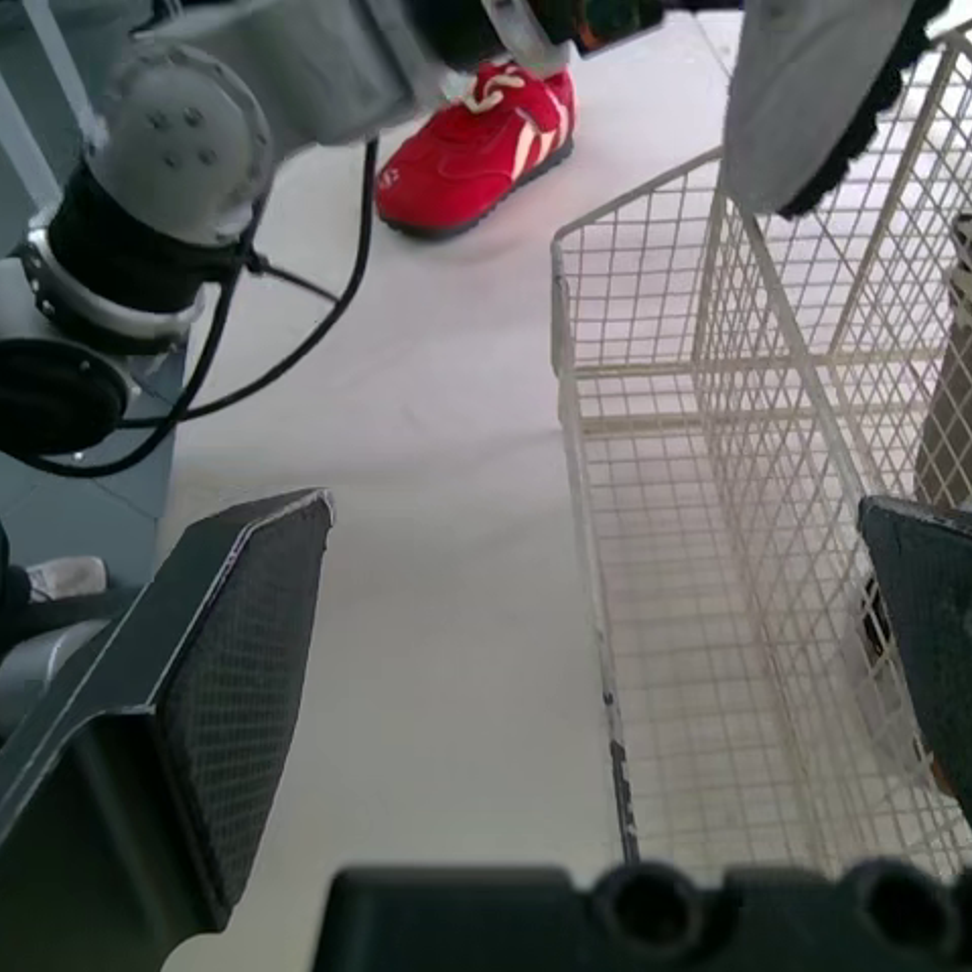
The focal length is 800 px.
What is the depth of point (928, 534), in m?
0.086
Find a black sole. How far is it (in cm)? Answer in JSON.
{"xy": [559, 155], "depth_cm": 52.7}
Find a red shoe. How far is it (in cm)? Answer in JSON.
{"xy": [488, 145], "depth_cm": 47.2}
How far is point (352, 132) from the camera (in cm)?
24.8
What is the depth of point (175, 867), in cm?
6.5
